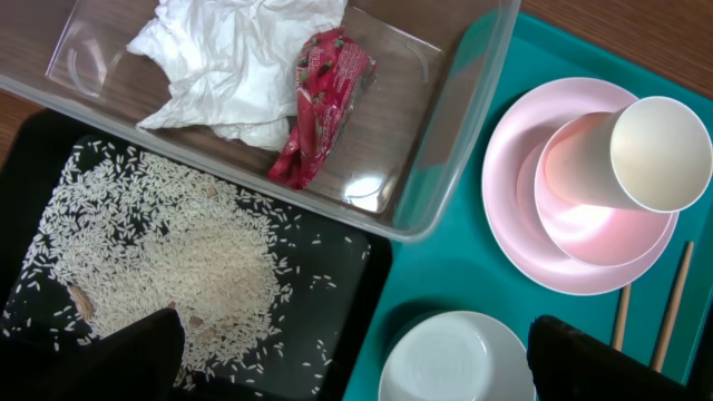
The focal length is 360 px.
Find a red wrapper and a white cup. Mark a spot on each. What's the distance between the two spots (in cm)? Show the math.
Red wrapper: at (335, 66), depth ≈ 26.1 cm
White cup: at (632, 163), depth ≈ 26.3 cm
Gap across the image ≈ 22.8 cm
Depth gap = 26.3 - 26.1 = 0.2 cm
Straight-line distance = sqrt(gap across the image^2 + depth gap^2) = sqrt(22.8^2 + 0.2^2) = 22.8 cm
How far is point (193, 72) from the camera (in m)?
0.268
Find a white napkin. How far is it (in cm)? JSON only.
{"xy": [224, 43], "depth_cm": 26.0}
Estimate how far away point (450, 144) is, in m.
0.227
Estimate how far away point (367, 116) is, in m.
0.308
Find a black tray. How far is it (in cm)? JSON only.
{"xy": [328, 313], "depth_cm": 30.0}
